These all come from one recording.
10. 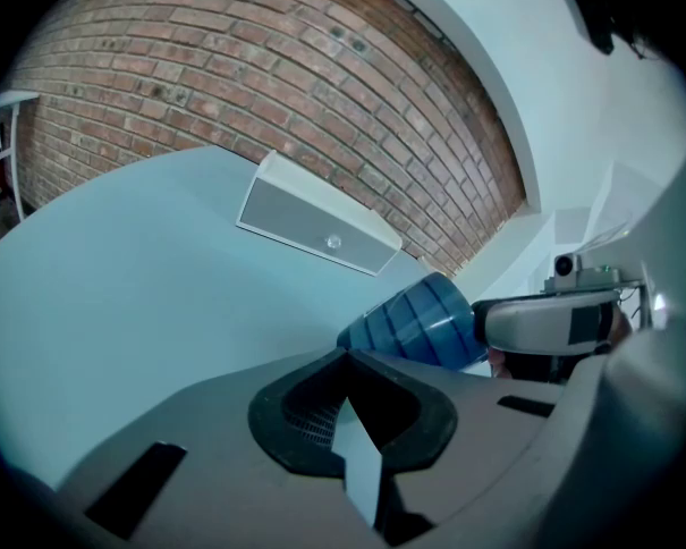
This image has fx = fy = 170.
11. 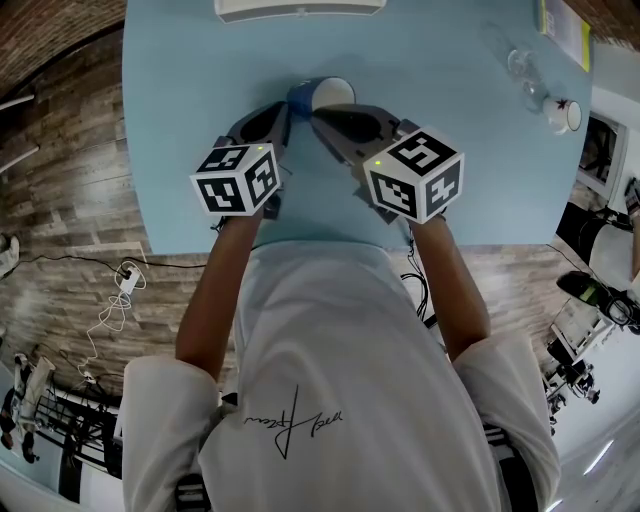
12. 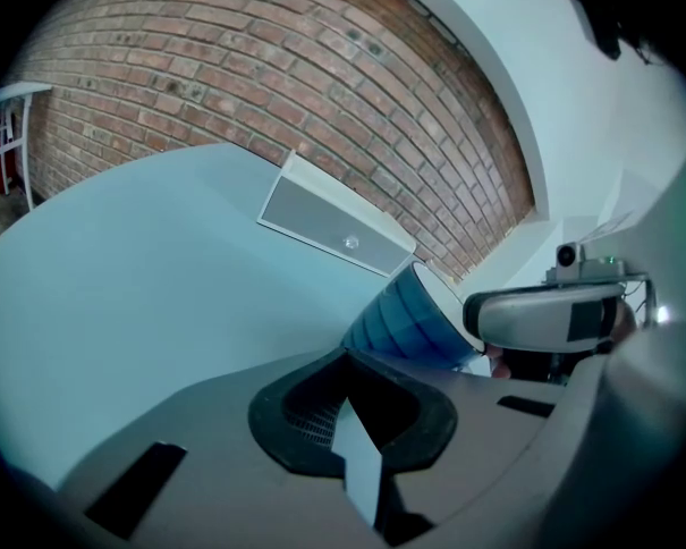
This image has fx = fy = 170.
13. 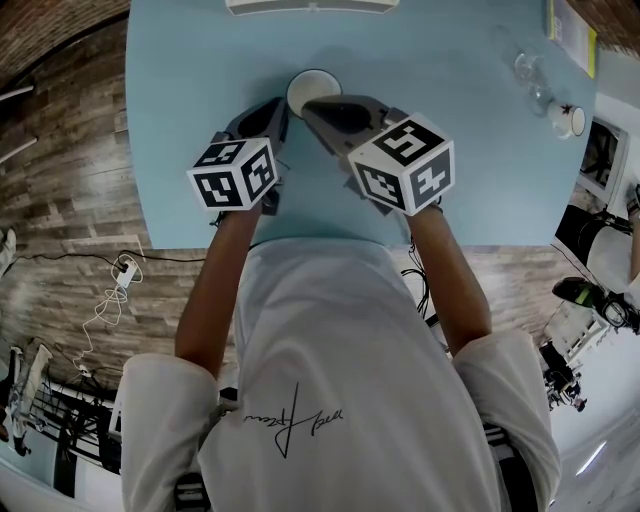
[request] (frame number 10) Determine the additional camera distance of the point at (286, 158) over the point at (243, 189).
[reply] 0.154 m.
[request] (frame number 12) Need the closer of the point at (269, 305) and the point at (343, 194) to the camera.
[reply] The point at (269, 305).
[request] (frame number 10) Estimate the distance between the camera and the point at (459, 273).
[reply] 0.894 m.
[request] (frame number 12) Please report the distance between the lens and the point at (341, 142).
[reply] 0.403 m.
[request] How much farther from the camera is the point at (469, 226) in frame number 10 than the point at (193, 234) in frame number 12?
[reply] 0.571 m.
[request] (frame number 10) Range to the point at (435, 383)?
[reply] 0.061 m.
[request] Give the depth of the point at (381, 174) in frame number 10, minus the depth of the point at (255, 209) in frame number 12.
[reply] 0.276 m.
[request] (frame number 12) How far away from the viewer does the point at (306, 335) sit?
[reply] 0.133 m.
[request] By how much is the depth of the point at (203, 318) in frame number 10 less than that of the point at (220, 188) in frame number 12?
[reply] 0.090 m.
